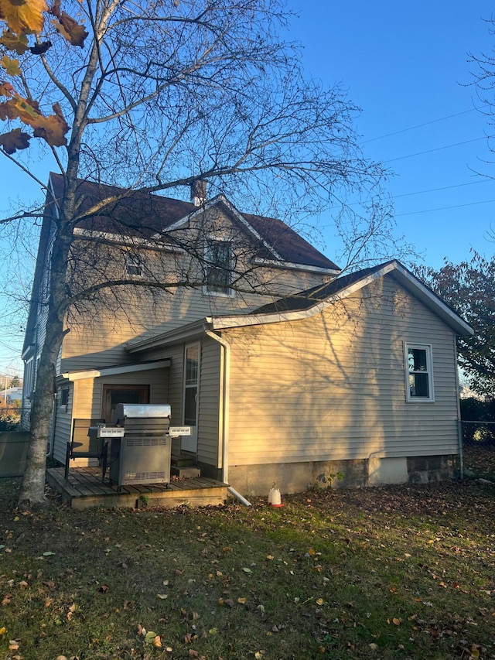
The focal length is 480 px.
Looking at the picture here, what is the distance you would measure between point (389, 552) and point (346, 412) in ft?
15.6

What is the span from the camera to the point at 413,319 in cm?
1214

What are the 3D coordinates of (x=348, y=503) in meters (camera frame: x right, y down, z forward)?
(1.92, 3.29, 9.12)

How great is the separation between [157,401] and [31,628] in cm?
860

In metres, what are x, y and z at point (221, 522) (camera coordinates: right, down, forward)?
(-0.39, 2.87, 7.16)

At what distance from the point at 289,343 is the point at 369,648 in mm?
6783

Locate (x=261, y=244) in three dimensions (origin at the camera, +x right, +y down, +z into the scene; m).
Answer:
(0.23, -1.48, 8.32)

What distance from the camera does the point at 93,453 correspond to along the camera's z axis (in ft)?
31.3

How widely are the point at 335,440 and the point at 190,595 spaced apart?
6.49 metres

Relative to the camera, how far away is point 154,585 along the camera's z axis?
464cm

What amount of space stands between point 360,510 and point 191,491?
306cm

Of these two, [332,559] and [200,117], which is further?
[200,117]

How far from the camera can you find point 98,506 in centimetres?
743

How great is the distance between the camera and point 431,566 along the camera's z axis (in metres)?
5.78

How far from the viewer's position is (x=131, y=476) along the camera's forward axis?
26.0 ft

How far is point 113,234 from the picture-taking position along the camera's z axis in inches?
341

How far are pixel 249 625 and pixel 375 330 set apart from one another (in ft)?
27.9

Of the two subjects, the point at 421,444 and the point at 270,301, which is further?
the point at 270,301

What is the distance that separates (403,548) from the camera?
21.0 ft

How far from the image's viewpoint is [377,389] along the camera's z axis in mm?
11375

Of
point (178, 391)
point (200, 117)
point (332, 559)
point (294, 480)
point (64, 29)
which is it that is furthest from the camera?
point (178, 391)

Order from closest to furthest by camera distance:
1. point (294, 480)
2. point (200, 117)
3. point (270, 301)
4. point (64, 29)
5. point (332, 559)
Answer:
point (64, 29) → point (332, 559) → point (200, 117) → point (294, 480) → point (270, 301)

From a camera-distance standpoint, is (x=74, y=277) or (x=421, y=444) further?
(x=421, y=444)
